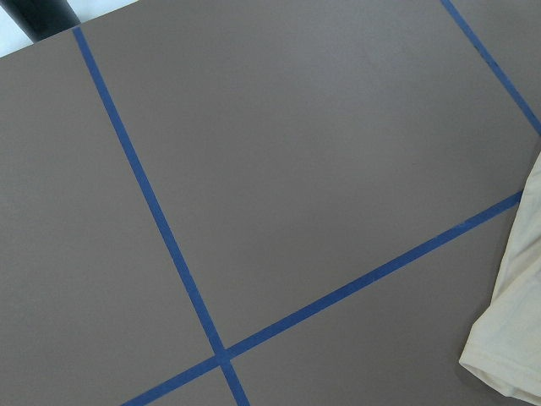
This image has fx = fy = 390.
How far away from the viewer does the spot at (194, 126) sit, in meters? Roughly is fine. Roughly 0.42 meters
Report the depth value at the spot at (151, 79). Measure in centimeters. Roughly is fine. Roughly 43 centimeters
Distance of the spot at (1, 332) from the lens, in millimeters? Roughly 362 millimeters
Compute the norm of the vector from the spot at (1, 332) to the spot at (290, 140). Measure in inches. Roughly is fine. Roughly 13 inches
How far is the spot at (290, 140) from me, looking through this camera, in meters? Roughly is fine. Roughly 0.41 meters
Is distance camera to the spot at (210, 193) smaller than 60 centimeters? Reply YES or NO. YES
